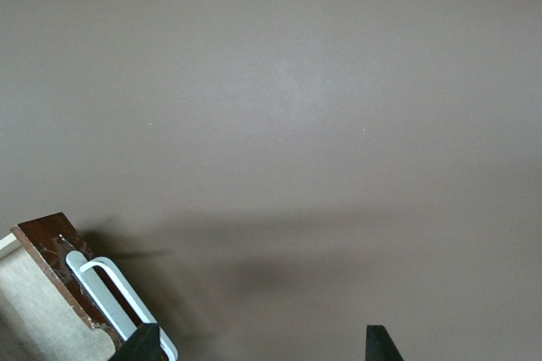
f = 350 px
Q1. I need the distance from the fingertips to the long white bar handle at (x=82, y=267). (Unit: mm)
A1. 332 millimeters

